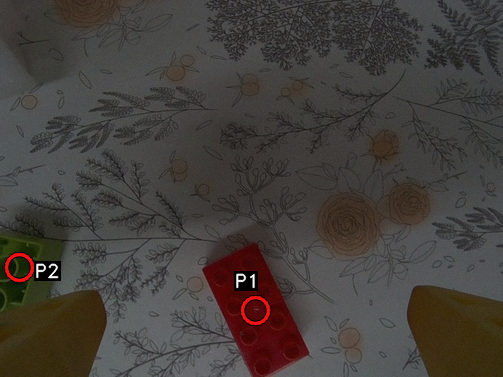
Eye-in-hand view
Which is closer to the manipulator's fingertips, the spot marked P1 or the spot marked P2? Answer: The spot marked P1.
